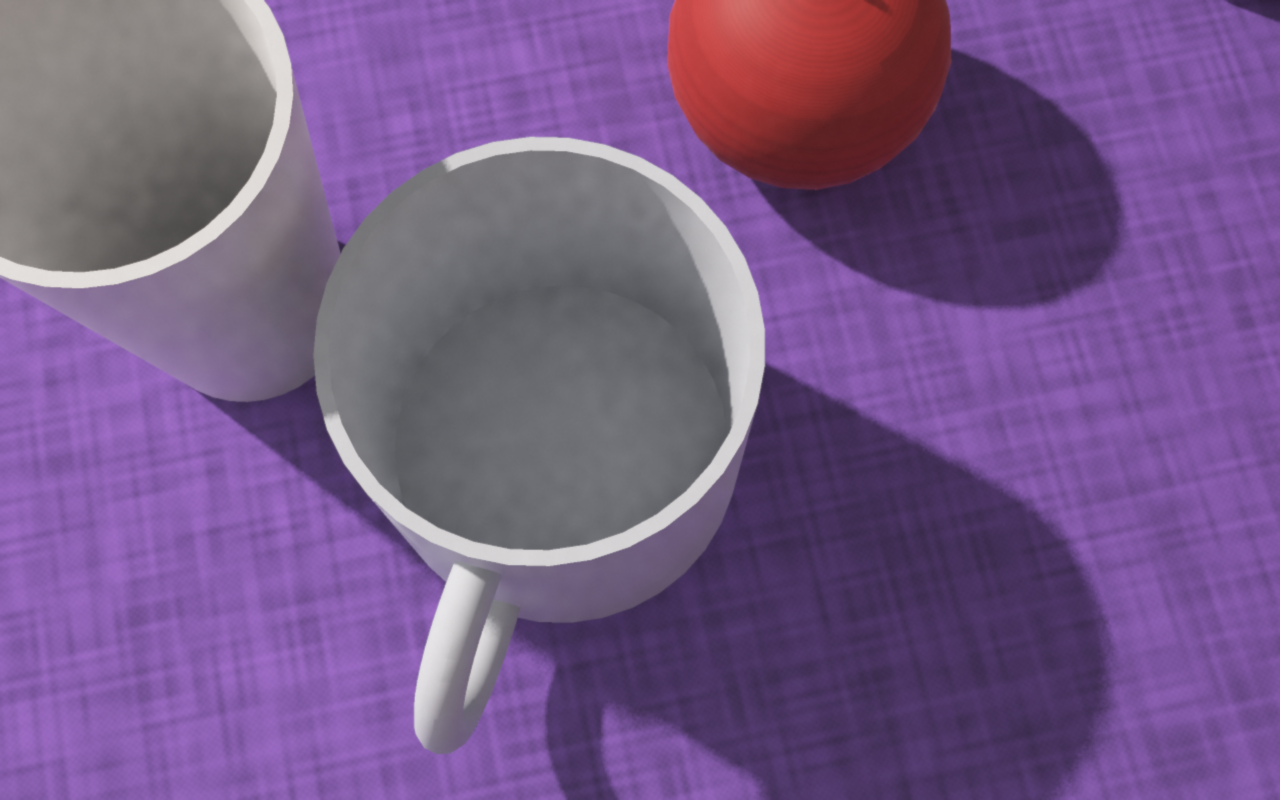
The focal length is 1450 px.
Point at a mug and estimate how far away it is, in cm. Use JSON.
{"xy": [539, 391], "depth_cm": 37.1}
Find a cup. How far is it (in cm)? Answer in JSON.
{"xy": [153, 171], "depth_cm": 35.2}
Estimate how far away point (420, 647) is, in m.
0.36
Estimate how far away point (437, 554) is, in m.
0.30
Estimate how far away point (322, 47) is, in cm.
40.3
